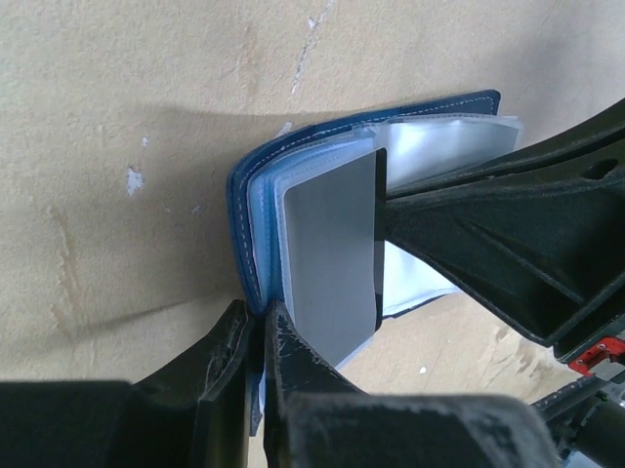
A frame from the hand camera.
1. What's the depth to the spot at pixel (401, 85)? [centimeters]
around 17.1 cm
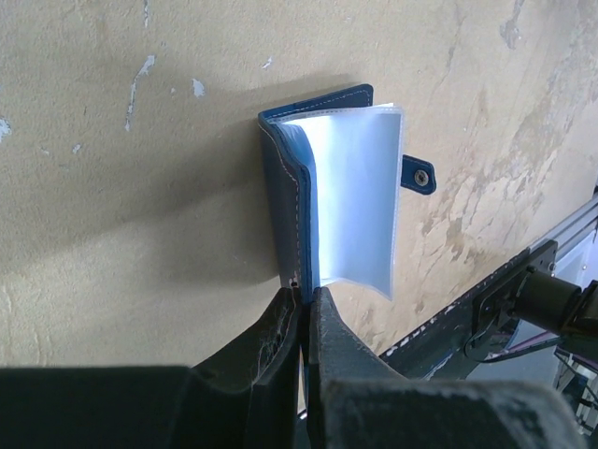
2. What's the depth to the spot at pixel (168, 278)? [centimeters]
around 19.3 cm
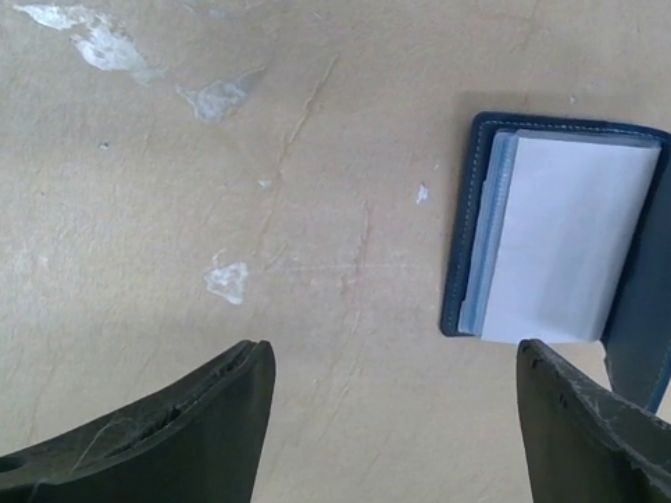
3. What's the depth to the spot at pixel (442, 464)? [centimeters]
around 30.0 cm
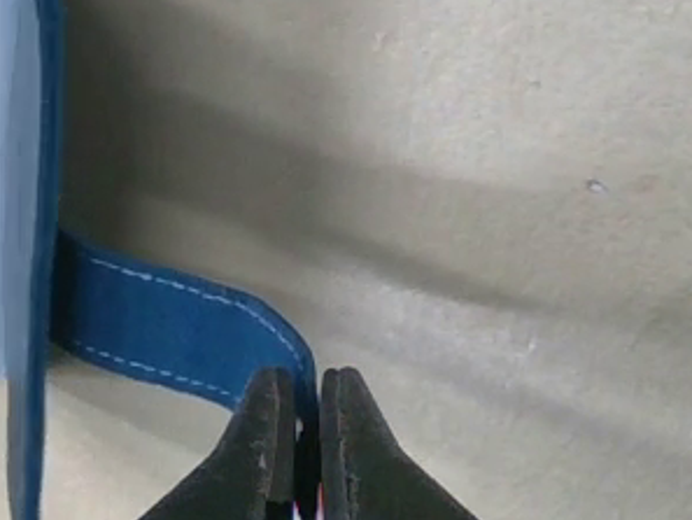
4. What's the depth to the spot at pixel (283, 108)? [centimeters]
around 19.0 cm
